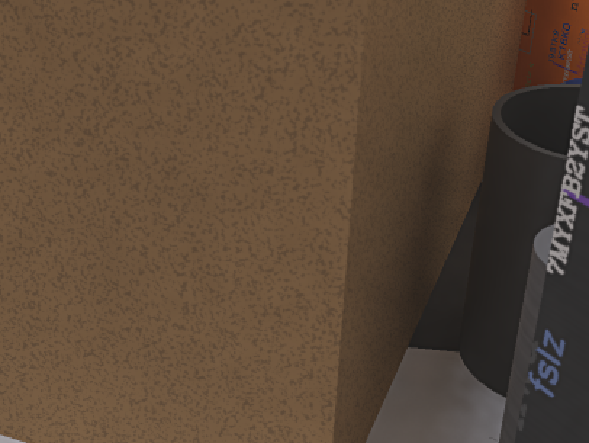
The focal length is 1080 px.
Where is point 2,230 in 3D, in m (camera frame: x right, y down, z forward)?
(-0.092, 0.003, 0.337)

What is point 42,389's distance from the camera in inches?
14.37

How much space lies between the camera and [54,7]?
293 millimetres

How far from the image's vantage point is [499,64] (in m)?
0.54

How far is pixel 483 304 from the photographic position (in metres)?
0.41

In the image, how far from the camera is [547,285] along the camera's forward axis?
283mm

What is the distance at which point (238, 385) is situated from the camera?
33.4 centimetres

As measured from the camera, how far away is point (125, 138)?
30.5 cm

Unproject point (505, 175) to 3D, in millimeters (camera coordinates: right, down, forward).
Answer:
(74, -16, 380)

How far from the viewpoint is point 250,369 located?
0.33 meters

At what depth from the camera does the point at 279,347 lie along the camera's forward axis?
32.1 centimetres
